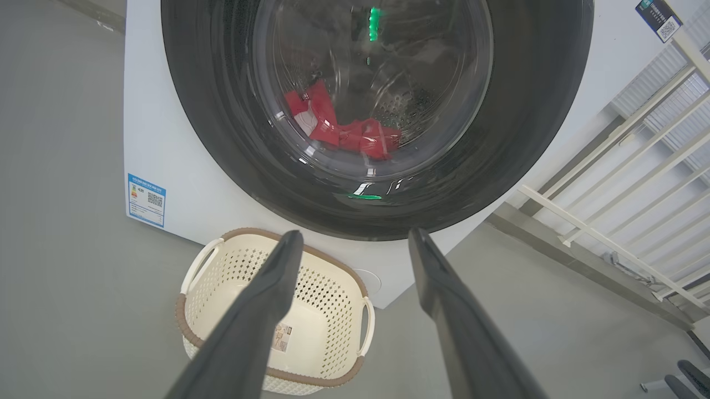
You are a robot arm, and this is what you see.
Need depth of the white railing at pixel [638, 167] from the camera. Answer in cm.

118.7

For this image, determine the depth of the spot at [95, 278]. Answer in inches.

15.5

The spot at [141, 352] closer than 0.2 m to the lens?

No.

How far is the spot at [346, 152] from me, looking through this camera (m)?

0.441

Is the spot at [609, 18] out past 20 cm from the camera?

Yes.

